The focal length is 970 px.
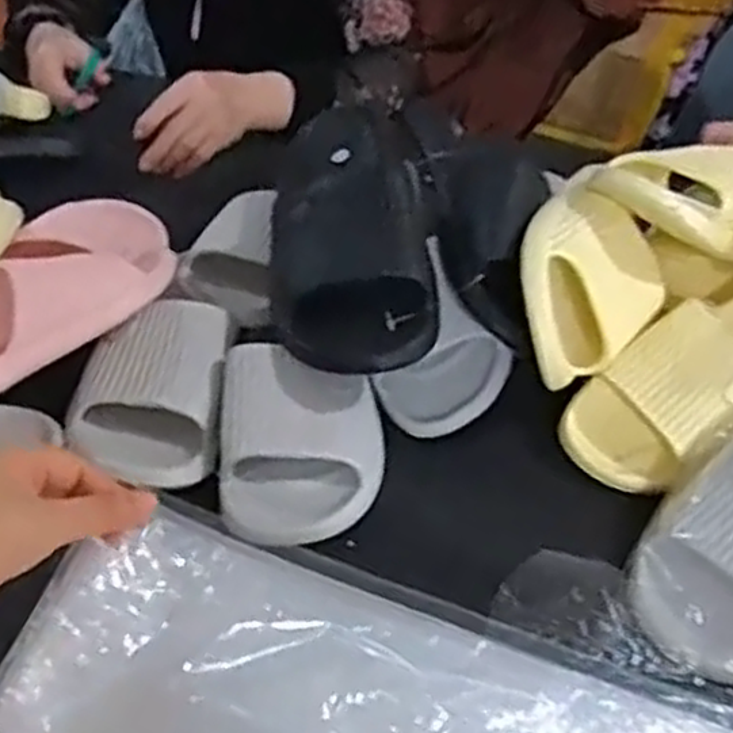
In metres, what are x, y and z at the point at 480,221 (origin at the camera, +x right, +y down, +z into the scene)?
(0.078, -0.099, 0.683)

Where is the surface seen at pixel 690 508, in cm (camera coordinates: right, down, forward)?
(19.8, 8.8, 59.9)

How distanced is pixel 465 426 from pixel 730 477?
180mm

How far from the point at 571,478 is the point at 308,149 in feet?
1.105

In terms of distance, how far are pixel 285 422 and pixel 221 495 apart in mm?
65

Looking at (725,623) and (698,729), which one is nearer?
(698,729)

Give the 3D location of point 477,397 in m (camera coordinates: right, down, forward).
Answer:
(0.079, 0.023, 0.698)

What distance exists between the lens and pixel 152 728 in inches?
17.85

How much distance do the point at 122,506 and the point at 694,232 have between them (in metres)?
0.417

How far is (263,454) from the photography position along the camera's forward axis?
0.638 meters

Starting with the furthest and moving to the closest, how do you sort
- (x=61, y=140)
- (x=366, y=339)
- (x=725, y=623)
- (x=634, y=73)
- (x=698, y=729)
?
(x=634, y=73) > (x=61, y=140) > (x=366, y=339) > (x=725, y=623) > (x=698, y=729)

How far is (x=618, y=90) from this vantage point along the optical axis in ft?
7.356

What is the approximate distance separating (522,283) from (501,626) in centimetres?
24.2

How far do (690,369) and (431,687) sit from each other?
0.987 feet

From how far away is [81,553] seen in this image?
484 millimetres

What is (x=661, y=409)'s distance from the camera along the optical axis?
65.4cm

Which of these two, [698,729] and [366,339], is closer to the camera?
[698,729]

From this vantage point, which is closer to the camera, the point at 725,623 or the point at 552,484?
the point at 725,623

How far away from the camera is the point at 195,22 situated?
129.7cm

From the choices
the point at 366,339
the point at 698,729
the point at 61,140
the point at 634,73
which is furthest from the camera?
the point at 634,73

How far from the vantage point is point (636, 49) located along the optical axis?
7.244 feet

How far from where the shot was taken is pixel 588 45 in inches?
59.50

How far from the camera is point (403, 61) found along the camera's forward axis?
1.145 metres
